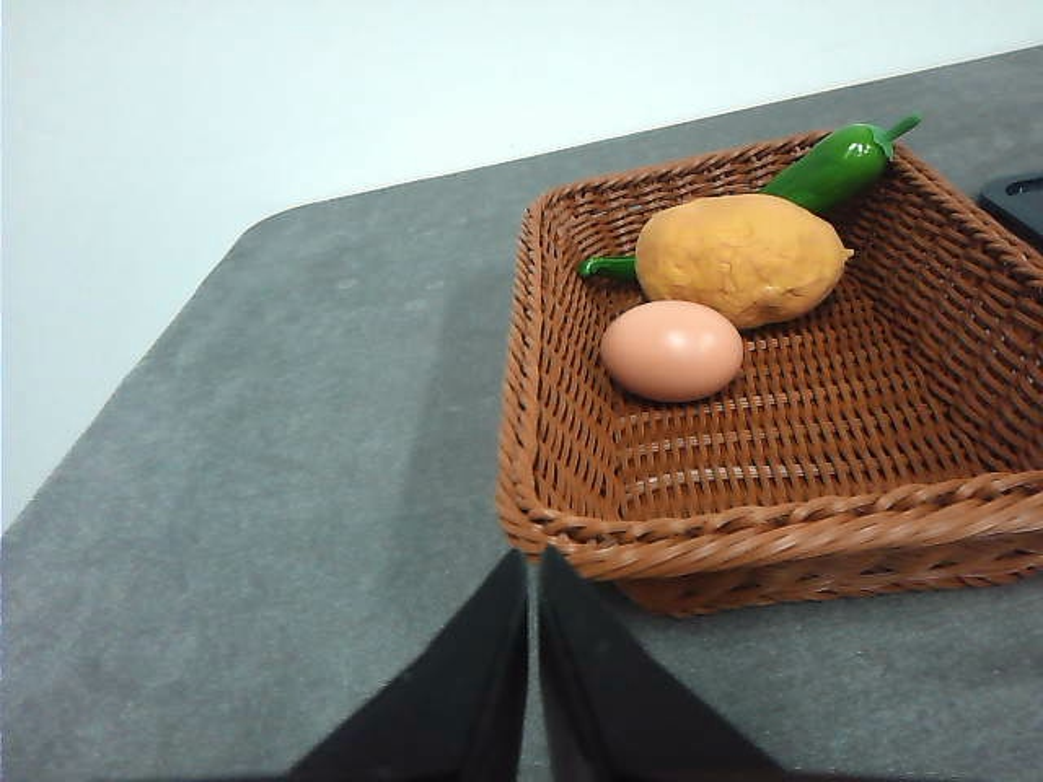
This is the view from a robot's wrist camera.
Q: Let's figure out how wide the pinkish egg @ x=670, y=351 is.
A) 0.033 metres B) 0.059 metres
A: B)
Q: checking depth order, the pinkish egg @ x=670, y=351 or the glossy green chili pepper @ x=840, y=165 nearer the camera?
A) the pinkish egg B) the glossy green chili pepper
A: A)
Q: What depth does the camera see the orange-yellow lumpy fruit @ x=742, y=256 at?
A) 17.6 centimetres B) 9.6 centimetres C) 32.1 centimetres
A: C)
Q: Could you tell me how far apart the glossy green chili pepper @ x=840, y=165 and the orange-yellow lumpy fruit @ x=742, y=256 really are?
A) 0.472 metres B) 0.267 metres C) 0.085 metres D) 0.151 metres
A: C)
